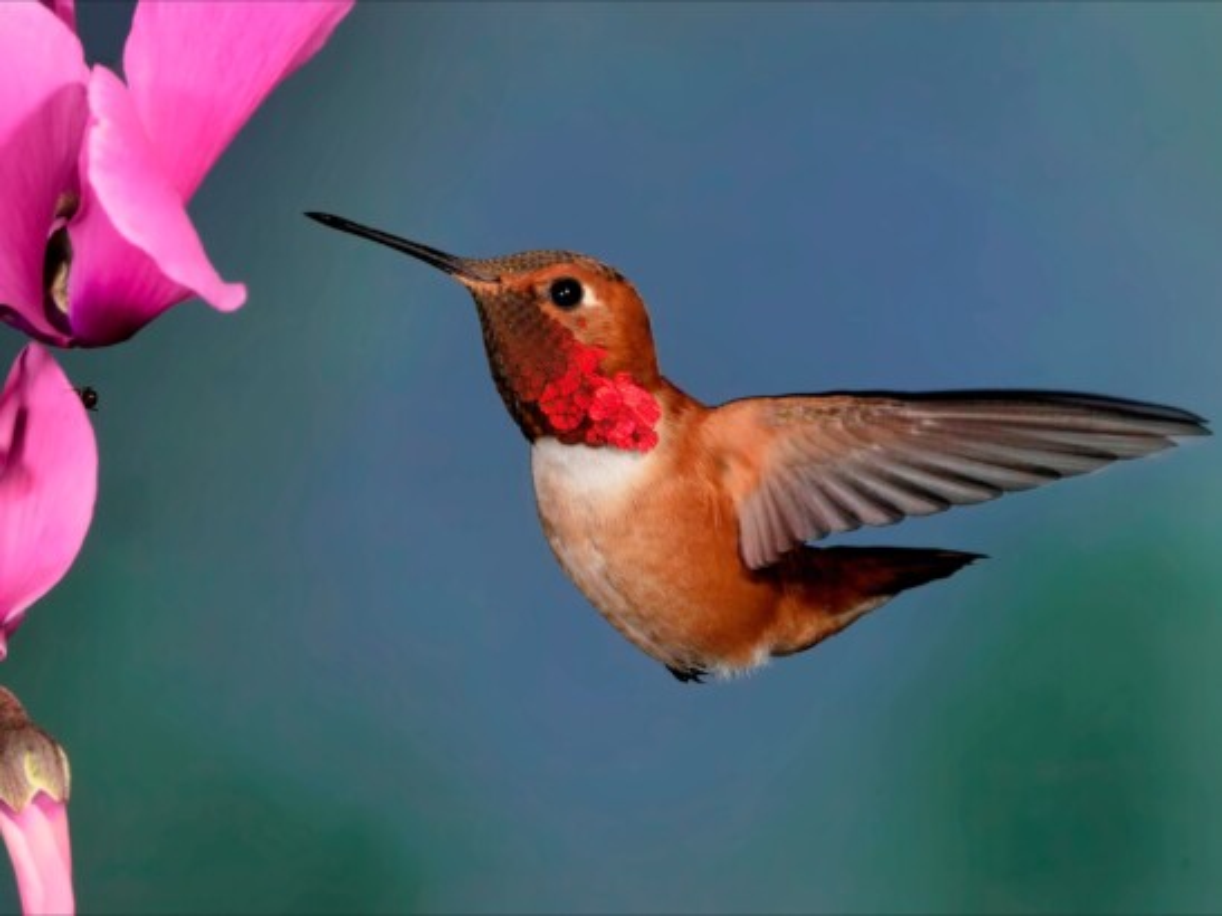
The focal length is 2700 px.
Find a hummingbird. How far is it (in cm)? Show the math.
Pixel: (749, 468)
Edges: (313, 213), (1205, 434)
Span in pixels = sqrt((1205 - 313)^2 + (434 - 213)^2) = 919 px
Actual span ≈ 9.2 cm
Depth = focal length * actual span / span in pixels = 2700 * 9.2 / 919 = 27.0 cm
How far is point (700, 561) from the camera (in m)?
0.280
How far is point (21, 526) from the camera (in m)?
0.233
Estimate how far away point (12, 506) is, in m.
0.233
